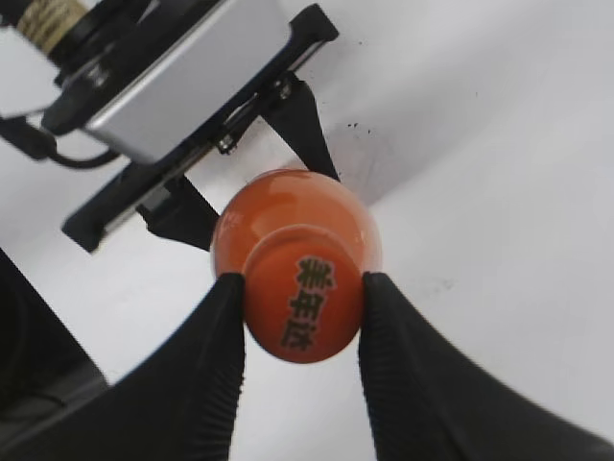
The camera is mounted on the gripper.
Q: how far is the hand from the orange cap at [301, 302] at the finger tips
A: ~0.5 in
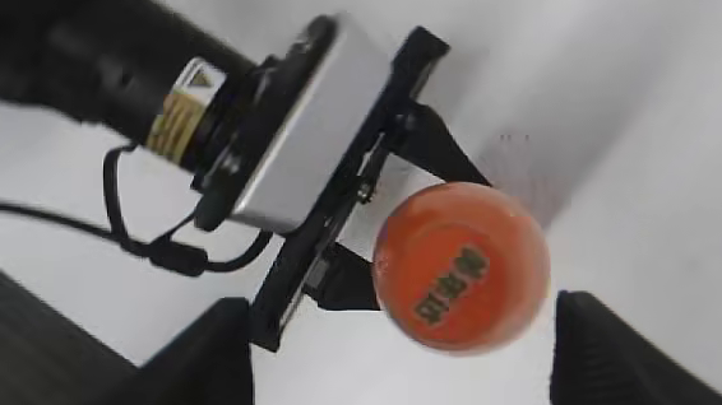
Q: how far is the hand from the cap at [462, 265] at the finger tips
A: ~1.5 in
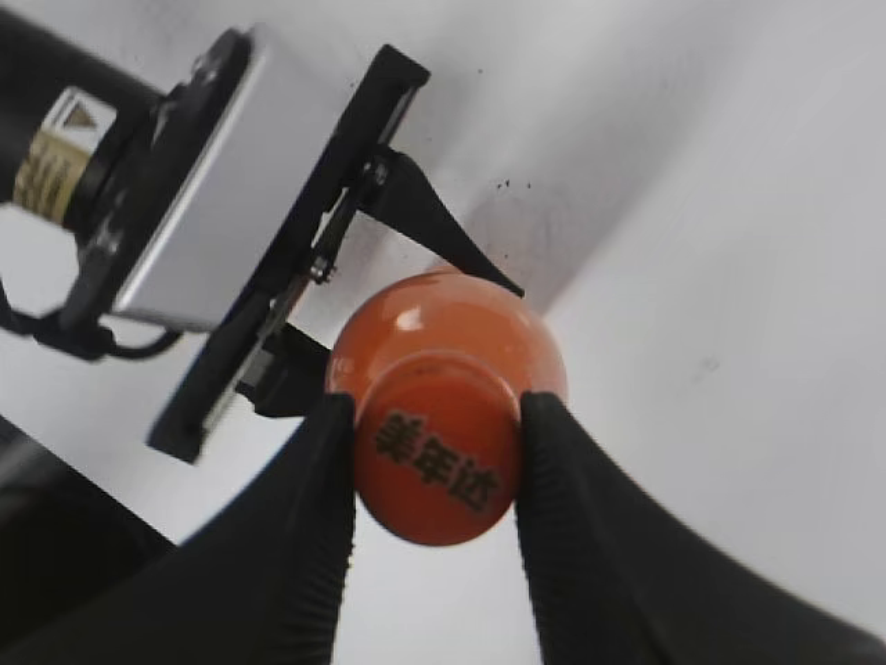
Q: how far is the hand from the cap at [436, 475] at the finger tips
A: ~0.3 in
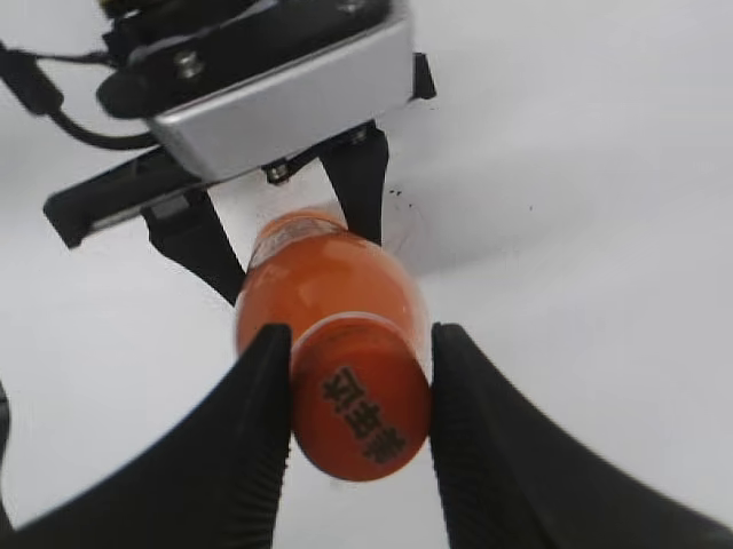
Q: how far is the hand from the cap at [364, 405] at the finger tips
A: ~0.5 in
